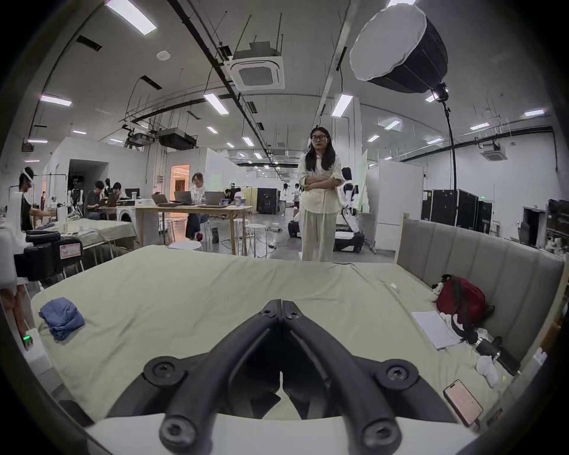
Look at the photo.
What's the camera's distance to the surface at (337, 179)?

approx. 4.6ft

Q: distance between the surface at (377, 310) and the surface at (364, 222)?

approx. 10.7ft

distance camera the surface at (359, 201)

approx. 10.7ft

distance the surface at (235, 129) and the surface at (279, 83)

approx. 15.9ft

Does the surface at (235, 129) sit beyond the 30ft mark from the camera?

nope

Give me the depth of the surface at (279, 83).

approx. 8.4ft

